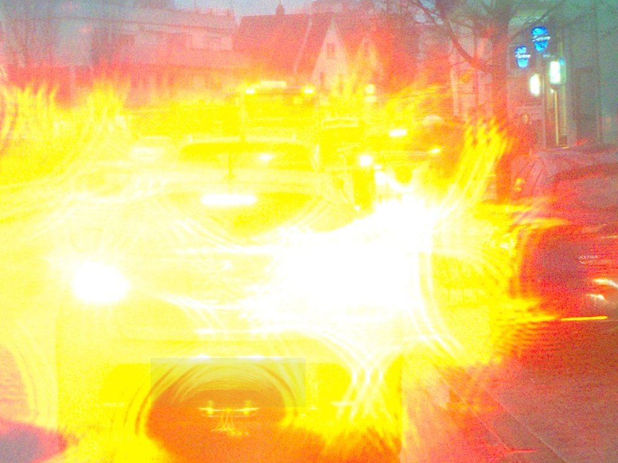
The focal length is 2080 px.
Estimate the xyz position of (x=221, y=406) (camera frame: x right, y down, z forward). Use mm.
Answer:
(-405, 804, 9595)

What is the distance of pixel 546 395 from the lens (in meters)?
12.8

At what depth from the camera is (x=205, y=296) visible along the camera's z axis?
9.66 meters

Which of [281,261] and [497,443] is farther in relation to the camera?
[497,443]

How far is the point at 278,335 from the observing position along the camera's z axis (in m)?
9.64

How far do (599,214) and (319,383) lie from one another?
13.6 ft

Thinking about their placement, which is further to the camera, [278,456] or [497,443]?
[497,443]

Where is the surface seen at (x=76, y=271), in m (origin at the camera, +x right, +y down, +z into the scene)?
(-1.08, 0.19, 9.67)

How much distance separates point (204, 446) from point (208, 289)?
28.3 inches

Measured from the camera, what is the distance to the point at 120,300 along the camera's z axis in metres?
9.73

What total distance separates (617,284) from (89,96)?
59.9 m

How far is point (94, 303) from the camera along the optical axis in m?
9.86

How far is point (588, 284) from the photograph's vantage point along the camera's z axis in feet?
43.6

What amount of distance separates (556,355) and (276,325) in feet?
13.6

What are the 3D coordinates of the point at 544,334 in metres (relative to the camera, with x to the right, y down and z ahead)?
(1.50, 0.65, 13.34)

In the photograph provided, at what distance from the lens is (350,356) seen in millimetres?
9668

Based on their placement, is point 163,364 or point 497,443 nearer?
point 163,364

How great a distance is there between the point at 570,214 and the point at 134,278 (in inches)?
178

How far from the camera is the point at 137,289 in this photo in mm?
9753

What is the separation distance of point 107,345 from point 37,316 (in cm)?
36

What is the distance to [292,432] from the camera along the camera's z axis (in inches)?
376
